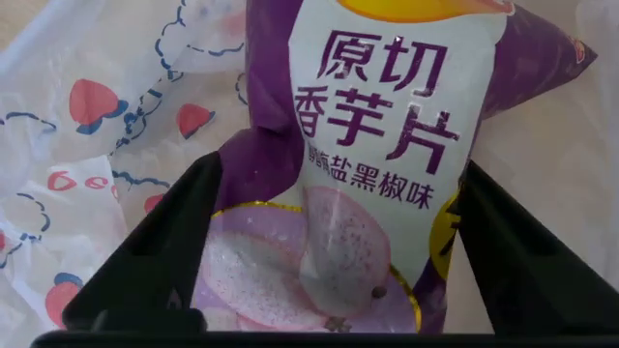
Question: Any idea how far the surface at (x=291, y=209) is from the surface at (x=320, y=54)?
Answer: Around 4.8 cm.

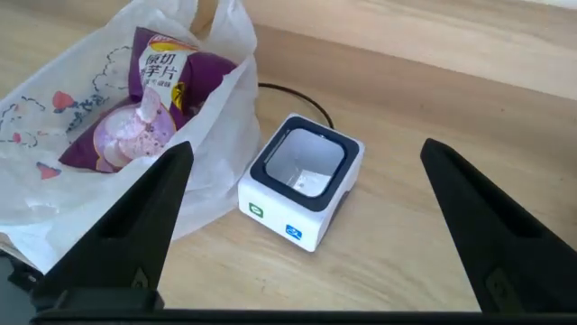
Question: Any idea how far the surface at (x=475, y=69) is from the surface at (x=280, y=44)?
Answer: Around 32.6 cm.

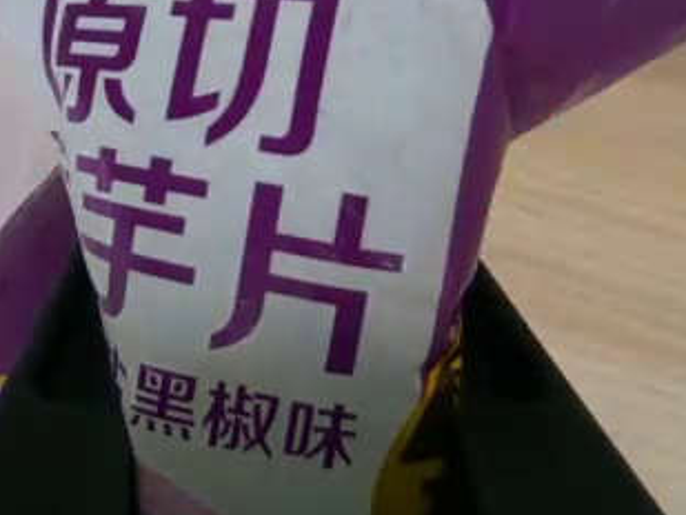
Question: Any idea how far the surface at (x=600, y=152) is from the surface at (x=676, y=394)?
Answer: Around 10.1 cm.

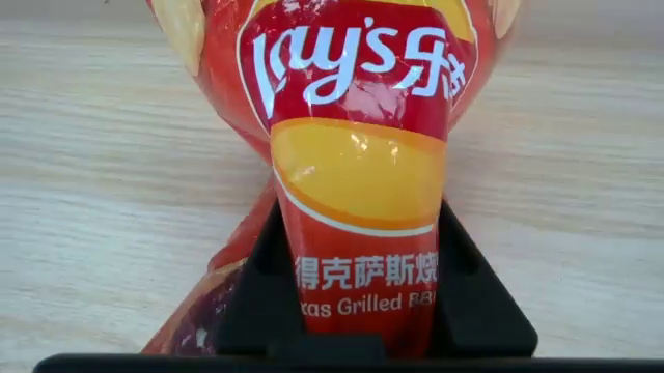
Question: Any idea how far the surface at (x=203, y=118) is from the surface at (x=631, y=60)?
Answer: Around 31.5 cm.

